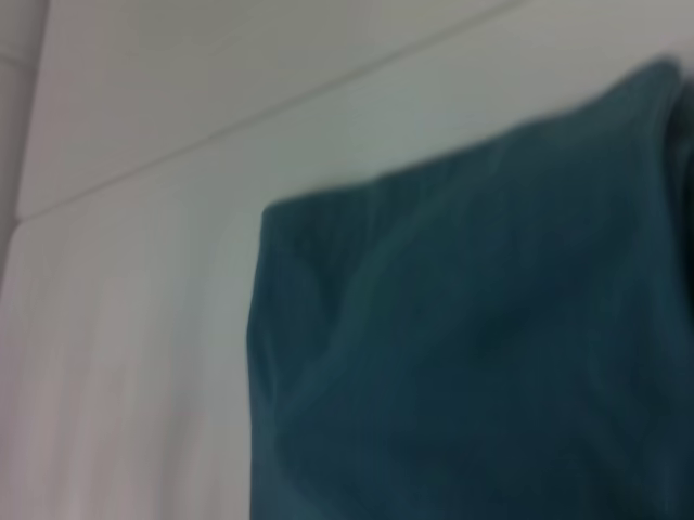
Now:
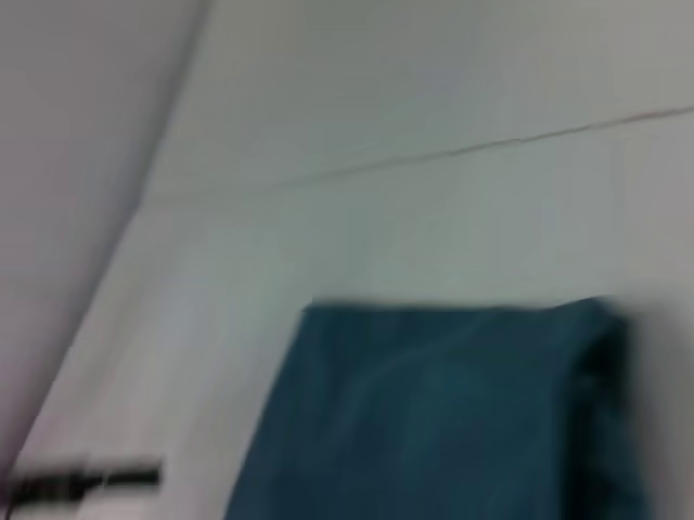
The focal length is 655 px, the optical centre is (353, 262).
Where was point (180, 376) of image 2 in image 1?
[110, 381]
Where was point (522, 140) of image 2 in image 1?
[438, 25]
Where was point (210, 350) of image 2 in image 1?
[137, 345]
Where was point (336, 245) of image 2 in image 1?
[252, 196]
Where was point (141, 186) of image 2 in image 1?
[28, 177]
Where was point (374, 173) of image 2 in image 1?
[278, 104]
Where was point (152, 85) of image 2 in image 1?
[17, 60]
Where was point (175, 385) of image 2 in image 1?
[106, 392]
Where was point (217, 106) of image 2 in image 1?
[91, 67]
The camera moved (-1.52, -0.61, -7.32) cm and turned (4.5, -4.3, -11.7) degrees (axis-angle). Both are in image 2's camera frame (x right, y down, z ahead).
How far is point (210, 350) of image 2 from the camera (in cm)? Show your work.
Match in image 1: (137, 345)
Lens distortion: small
Without the rotation = (137, 345) rotated by (-4.5, 4.3, 11.7) degrees = (171, 355)
Parallax in x = 171 - 210 = -39 px
Pixels from centre = 171 - 353 = -182 px
Depth = (focal length * move right - pixels from centre * move ahead) / parallax = (655 * (-1.52) - (-182) * (-7.32)) / (-39) = (-995.6 - 1332.24) / (-39) = -2327.84 / (-39) = 59.7 cm
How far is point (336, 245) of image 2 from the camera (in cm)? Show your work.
Match in image 1: (252, 196)
Lens distortion: small
Without the rotation = (252, 196) rotated by (-4.5, 4.3, 11.7) degrees = (312, 234)
Parallax in x = 312 - 336 = -24 px
Pixels from centre = 312 - 353 = -41 px
Depth = (focal length * move right - pixels from centre * move ahead) / parallax = (655 * (-1.52) - (-41) * (-7.32)) / (-24) = (-995.6 - 300.12) / (-24) = -1295.72 / (-24) = 54.0 cm
